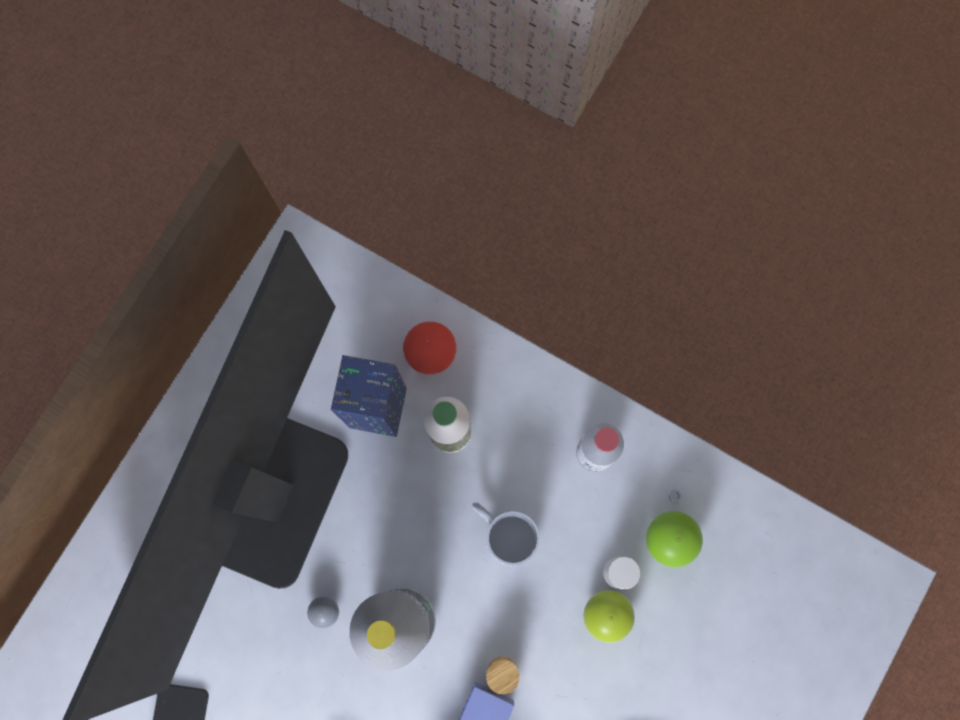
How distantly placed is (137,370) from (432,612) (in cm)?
53.9

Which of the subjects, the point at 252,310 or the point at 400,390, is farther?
the point at 400,390

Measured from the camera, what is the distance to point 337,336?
5.096ft

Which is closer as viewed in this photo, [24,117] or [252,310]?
[252,310]

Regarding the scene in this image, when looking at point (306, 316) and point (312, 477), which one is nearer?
point (306, 316)

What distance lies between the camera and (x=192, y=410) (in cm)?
153.5

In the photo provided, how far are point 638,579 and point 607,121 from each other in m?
1.241

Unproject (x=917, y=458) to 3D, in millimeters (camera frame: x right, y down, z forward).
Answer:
(890, 200, 2216)

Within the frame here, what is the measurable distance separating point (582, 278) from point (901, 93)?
0.812 m

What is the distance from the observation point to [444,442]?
4.575 ft

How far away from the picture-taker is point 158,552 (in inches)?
43.81

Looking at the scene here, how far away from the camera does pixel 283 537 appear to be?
58.69 inches

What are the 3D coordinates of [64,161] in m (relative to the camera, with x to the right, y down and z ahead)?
(-0.899, -0.429, 2.356)

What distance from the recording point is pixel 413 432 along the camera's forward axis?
1.526m

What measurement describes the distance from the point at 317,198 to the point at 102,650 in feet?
4.665

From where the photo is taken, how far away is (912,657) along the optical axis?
2.143 metres

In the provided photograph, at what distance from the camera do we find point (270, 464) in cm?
151.0
